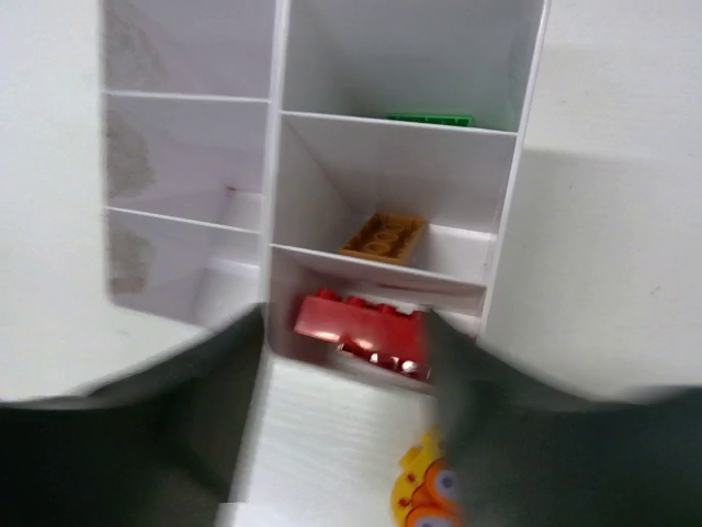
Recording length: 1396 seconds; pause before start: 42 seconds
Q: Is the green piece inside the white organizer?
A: Yes, the green piece is inside the organizer.
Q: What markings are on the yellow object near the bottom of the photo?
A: It has round, eye-like markings with orange around them.
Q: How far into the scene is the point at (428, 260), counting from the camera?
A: 258 millimetres
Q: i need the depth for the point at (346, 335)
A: 200 millimetres
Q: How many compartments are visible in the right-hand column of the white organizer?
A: There are three compartments in the right-hand column.
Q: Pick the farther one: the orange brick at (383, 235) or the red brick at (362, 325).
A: The orange brick
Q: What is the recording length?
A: 1396 seconds
